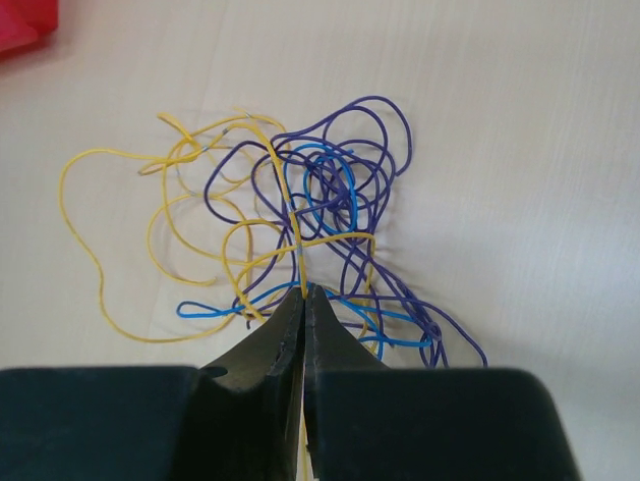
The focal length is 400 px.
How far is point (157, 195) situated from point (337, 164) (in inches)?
5.23

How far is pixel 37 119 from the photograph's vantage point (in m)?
0.329

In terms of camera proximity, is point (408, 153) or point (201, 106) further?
point (201, 106)

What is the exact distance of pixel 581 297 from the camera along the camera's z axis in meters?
0.184

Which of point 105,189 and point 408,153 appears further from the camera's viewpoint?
point 105,189

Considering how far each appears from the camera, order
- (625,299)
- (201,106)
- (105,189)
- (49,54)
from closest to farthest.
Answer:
(625,299) < (201,106) < (105,189) < (49,54)

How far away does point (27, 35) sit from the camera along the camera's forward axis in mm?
303

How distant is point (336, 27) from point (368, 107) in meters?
0.056

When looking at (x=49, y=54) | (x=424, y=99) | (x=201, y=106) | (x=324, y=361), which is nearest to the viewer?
(x=324, y=361)

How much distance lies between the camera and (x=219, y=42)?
26.8cm

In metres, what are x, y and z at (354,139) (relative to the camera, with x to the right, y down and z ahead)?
(0.020, -0.058, 0.229)

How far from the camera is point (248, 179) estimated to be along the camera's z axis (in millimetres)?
252

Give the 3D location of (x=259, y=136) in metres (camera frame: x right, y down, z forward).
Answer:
(-0.036, -0.062, 0.240)

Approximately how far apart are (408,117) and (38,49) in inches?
12.64

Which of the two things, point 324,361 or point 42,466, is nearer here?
point 42,466

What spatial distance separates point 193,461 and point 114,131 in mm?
316

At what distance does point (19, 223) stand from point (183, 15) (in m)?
0.214

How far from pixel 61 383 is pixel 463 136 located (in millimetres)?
210

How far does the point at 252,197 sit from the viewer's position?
250 millimetres

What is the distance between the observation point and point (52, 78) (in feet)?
1.070

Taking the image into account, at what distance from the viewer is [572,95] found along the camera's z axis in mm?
191

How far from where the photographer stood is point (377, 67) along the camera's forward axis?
22.7cm

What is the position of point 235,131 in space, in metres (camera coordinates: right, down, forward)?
(-0.054, -0.069, 0.258)
